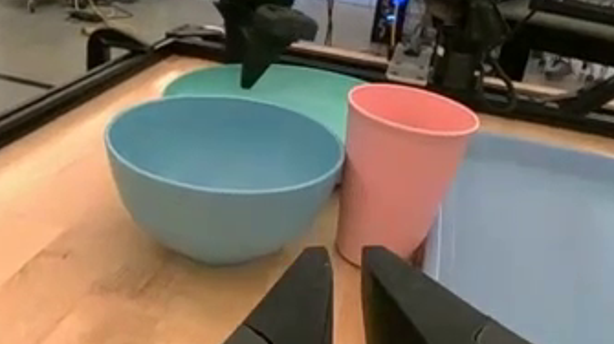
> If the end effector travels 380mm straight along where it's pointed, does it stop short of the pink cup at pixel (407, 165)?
no
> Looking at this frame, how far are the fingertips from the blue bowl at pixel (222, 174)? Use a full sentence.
Measured at the fingertips, my distance to the blue bowl at pixel (222, 174) is 339mm.
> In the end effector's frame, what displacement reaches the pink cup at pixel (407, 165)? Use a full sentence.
In the end effector's own frame, reaching the pink cup at pixel (407, 165) takes a move of 62mm to the right, 67mm down and 236mm forward.
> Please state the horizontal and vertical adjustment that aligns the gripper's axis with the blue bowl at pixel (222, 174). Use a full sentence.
To center the blue bowl at pixel (222, 174) on the tool axis, the gripper moves 58mm to the left and 105mm down.
